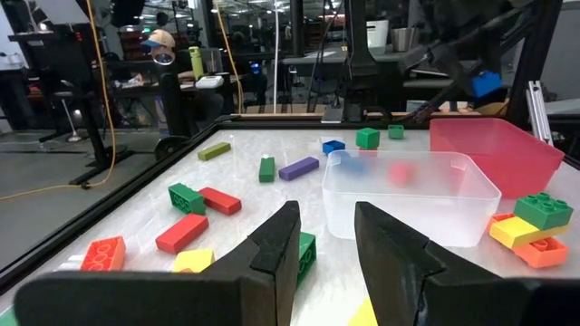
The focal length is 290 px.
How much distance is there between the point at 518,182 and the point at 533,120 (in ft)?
0.978

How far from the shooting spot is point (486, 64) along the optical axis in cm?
41.3

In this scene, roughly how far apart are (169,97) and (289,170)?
1.621m

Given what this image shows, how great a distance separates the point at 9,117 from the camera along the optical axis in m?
3.713

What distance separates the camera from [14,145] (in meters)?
3.693

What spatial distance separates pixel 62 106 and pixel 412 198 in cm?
450.4

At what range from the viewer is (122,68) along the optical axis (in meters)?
2.496

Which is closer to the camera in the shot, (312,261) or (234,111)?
(312,261)

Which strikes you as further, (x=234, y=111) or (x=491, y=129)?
(x=234, y=111)

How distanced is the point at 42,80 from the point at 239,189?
3199 mm

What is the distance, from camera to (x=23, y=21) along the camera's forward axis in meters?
3.037

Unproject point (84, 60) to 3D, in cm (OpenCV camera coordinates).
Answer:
(-164.2, -83.9, 229.3)

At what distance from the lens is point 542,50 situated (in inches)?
23.19

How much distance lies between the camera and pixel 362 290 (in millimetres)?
283

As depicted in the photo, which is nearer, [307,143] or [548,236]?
[548,236]

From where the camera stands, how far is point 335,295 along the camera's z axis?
11.01 inches

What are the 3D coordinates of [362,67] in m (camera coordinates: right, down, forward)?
(0.159, -0.226, 0.669)

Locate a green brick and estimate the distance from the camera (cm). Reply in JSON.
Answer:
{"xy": [305, 254], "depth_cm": 29.7}
